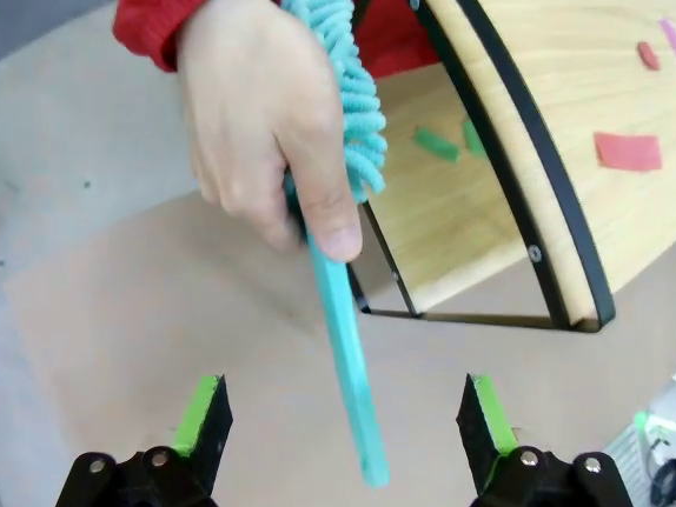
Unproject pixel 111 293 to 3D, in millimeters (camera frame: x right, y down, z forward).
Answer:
(-258, 45, 439)

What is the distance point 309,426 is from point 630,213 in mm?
408

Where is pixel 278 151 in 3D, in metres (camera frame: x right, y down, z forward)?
(-0.023, -0.039, 0.160)

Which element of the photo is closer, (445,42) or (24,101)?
(445,42)

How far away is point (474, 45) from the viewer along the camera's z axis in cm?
17.2

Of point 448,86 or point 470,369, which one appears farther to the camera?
point 470,369

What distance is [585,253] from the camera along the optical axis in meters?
0.163

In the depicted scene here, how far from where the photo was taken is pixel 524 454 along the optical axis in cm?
9.2

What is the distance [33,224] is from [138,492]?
61.06 inches

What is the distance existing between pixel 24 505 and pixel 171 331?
140.5 cm

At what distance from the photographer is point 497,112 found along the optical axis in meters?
0.172

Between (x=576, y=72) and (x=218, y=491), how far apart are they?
0.526 m

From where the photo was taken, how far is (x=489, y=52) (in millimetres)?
169

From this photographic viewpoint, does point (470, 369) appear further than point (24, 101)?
No

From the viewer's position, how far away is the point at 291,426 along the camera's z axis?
0.467 meters

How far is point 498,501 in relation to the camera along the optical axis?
7.9 cm

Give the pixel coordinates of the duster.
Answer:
(352, 361)

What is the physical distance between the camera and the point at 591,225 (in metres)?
0.176
